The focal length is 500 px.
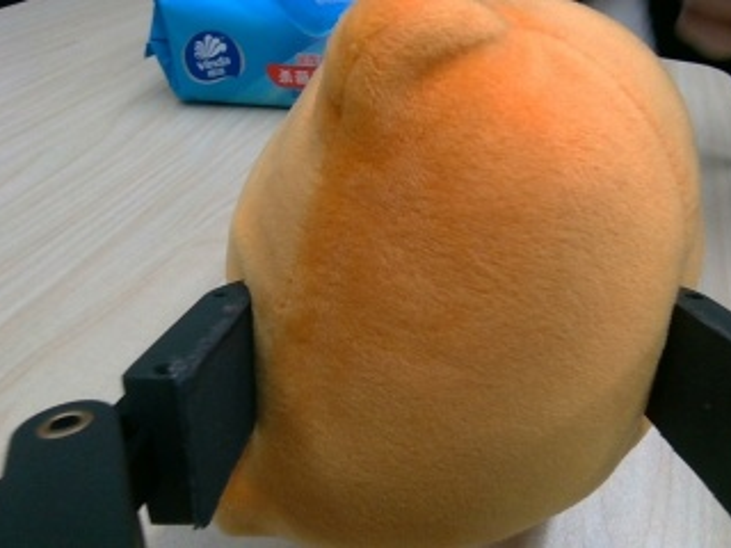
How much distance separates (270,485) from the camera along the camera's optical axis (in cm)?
8.1

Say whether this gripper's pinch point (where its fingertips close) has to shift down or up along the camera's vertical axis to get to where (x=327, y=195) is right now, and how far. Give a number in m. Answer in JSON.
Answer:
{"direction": "up", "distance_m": 0.019}

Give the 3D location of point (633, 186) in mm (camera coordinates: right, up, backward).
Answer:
(36, 12, -64)

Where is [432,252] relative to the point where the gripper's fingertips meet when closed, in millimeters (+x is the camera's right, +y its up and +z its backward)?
(-10, 10, 46)

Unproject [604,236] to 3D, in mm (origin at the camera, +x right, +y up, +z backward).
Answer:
(32, 5, -64)

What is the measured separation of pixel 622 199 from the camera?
0.063m

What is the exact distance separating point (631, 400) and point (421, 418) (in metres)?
0.034

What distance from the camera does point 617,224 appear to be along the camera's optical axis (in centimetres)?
6.4

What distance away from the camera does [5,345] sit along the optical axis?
18.6 centimetres

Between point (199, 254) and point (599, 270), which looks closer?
point (599, 270)

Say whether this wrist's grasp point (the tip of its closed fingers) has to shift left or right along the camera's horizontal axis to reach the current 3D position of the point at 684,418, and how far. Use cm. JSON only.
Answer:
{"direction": "right", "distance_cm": 3.3}

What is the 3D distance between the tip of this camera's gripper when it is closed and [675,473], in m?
0.097

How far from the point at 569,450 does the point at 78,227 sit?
0.233 metres

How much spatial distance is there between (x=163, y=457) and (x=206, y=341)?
16 mm

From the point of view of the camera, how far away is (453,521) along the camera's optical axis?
0.237 feet

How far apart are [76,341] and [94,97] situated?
21.1 cm

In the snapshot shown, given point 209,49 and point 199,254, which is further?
point 209,49

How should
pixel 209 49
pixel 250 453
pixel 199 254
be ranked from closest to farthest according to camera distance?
pixel 250 453
pixel 199 254
pixel 209 49

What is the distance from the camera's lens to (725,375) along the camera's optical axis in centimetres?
6.8

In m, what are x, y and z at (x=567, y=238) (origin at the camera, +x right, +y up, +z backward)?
(0.026, 0.005, -0.063)

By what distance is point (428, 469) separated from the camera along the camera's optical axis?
0.230 feet

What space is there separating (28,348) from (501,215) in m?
0.186

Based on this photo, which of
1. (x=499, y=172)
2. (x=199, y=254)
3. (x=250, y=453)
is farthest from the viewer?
(x=199, y=254)

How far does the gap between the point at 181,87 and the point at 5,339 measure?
0.182 m

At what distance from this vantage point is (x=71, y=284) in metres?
0.208

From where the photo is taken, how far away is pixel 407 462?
0.071 metres

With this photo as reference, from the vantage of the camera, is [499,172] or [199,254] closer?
[499,172]
